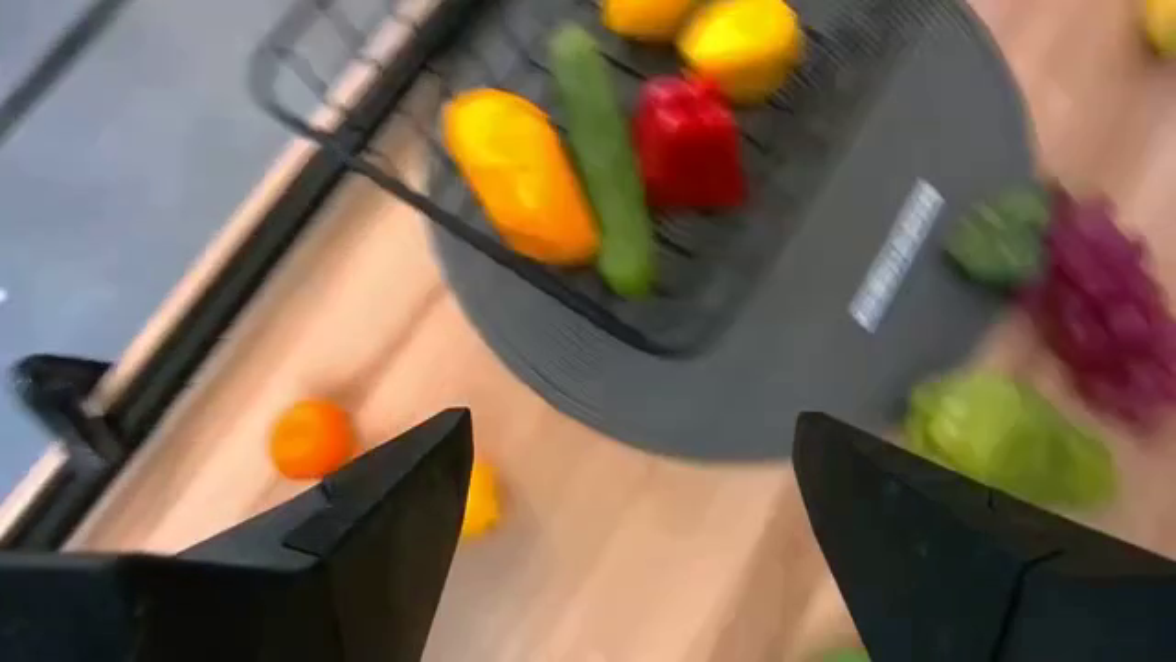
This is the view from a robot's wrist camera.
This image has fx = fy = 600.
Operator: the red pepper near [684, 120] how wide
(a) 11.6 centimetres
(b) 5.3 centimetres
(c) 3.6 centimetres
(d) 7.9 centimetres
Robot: (b)
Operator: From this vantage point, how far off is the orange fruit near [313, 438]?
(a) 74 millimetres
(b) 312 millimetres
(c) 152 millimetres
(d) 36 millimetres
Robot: (b)
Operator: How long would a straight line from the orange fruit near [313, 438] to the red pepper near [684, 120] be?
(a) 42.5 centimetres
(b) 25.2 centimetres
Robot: (b)
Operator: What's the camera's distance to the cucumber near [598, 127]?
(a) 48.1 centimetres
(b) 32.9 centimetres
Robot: (b)
